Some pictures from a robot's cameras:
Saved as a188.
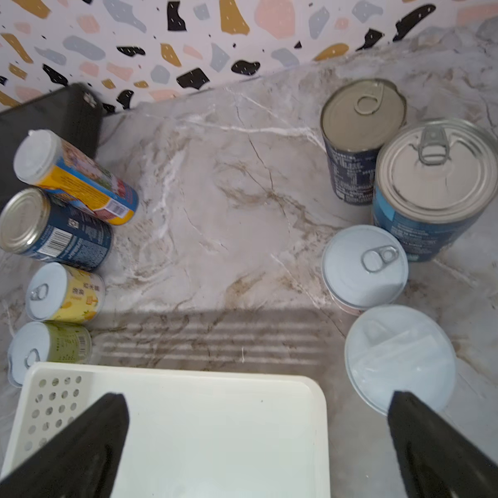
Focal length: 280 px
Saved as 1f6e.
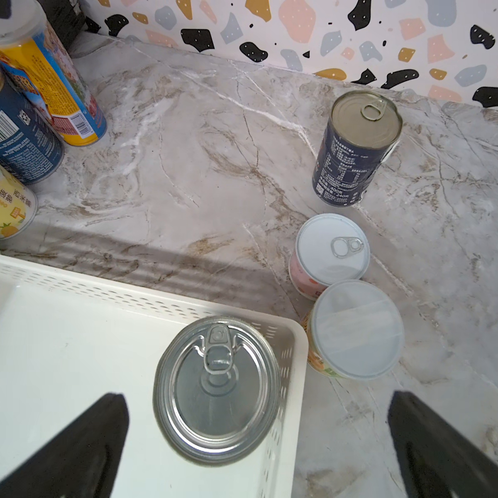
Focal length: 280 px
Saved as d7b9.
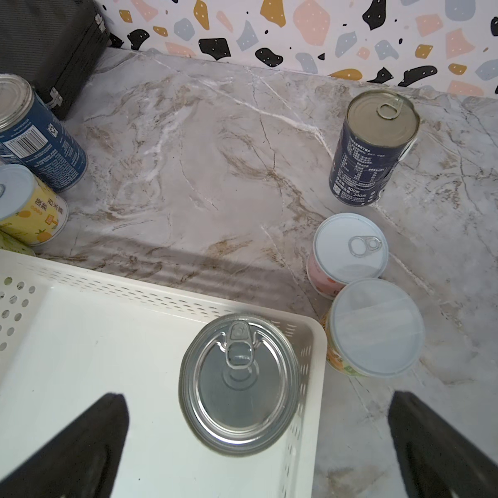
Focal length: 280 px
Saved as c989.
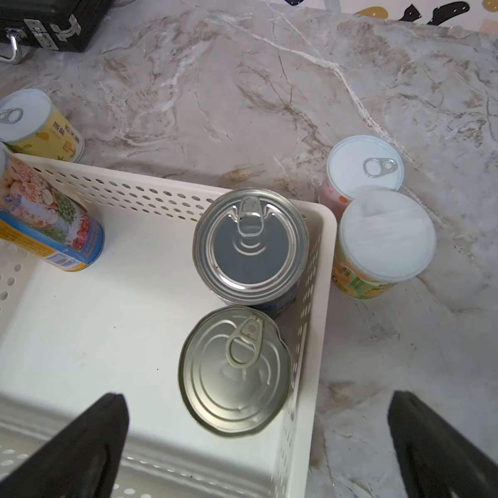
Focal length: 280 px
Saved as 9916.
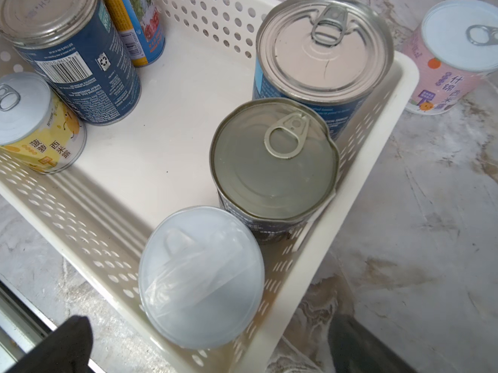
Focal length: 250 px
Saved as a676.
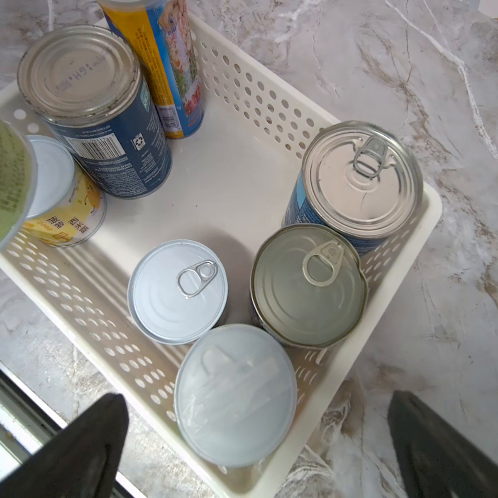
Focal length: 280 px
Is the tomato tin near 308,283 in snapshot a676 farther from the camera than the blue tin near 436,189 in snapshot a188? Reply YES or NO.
NO
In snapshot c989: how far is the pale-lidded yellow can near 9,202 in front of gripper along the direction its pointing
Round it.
6 inches
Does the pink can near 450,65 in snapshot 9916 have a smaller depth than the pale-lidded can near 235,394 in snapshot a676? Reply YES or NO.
NO
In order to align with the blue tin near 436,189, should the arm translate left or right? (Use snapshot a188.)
right
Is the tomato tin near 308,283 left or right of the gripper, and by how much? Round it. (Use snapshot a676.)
right by 1 inch
